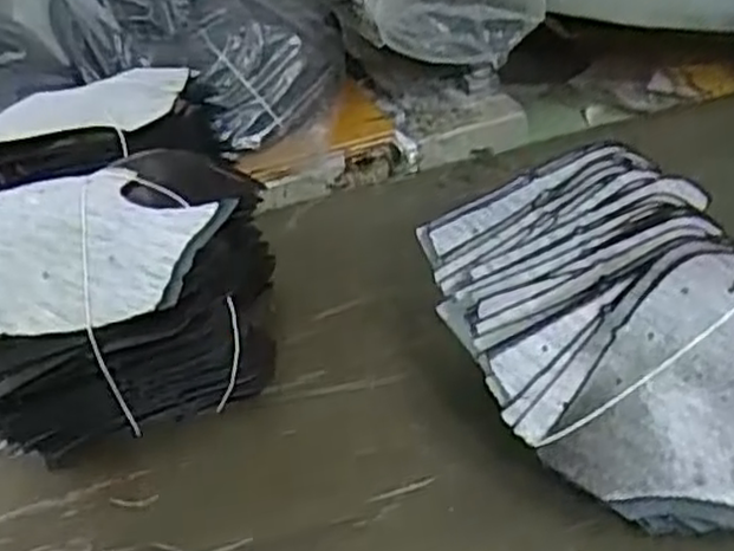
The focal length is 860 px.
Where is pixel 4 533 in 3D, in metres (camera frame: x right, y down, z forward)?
(-0.155, 0.110, 0.359)

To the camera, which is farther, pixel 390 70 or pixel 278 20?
pixel 390 70

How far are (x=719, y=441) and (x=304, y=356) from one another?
0.655ft

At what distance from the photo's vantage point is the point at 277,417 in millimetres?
407

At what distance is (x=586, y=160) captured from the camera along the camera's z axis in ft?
1.323

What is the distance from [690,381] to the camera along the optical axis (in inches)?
12.94

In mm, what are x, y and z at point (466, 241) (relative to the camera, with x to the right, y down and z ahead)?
(48, -16, 417)

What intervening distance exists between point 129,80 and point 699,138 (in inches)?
14.26

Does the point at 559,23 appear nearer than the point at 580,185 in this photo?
No

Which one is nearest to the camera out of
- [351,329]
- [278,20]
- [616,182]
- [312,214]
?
[616,182]

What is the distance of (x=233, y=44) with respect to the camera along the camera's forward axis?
601 millimetres

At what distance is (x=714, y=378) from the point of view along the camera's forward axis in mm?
328

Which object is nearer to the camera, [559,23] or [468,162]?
[468,162]

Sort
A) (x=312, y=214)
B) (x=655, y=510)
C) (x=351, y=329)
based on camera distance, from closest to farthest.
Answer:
(x=655, y=510)
(x=351, y=329)
(x=312, y=214)

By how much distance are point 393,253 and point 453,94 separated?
0.756 feet

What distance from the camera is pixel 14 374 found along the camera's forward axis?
1.061ft

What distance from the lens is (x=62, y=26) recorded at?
61.0cm

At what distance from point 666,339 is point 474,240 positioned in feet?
0.371

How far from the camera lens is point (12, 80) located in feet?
1.899

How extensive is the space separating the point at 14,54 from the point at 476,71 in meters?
0.334

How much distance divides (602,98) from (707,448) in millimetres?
443

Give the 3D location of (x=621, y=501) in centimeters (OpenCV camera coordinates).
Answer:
(9.7, 8.7, 32.9)

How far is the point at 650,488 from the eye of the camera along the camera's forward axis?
326mm
